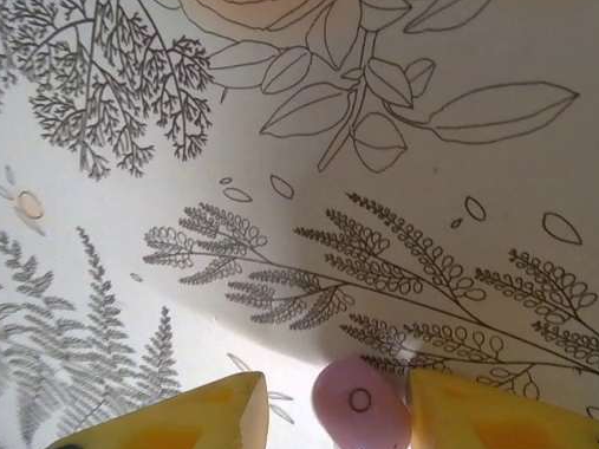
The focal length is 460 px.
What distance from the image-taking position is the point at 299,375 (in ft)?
0.34

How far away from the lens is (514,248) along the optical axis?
2.86 inches

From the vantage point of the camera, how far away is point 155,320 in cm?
11.7

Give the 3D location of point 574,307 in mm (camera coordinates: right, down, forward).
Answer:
(45, 14, 72)

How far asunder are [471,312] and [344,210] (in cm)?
2.9

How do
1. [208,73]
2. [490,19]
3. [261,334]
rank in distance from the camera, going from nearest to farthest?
[490,19], [208,73], [261,334]

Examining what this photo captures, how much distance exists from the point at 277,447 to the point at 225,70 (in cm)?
9.1

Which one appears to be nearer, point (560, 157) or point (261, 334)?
point (560, 157)

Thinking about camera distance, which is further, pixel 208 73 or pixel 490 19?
pixel 208 73

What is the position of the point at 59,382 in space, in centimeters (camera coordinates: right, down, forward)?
(-7.5, 4.9, 14.9)

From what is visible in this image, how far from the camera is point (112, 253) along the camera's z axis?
11.4 cm

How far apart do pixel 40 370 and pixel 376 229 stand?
12.6 cm

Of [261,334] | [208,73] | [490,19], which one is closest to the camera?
[490,19]

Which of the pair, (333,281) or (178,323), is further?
(178,323)

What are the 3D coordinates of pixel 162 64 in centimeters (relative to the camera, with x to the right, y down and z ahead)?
(-2.5, -3.0, 8.7)

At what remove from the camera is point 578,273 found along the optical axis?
70 millimetres

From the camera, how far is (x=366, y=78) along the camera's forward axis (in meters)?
0.07

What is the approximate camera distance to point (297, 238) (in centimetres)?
9.0

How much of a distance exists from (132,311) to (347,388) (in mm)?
60

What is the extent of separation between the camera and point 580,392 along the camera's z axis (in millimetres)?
78

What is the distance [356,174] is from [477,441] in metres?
0.04

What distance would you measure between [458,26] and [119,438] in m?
0.08

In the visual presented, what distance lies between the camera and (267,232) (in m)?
0.09
